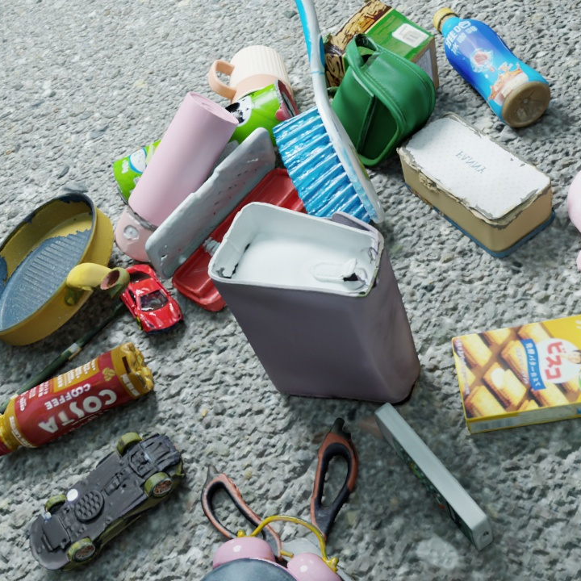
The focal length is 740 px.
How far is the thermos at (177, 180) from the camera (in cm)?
85.0
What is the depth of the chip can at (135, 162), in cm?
90.6
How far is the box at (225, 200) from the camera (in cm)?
83.1
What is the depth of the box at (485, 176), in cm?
79.0
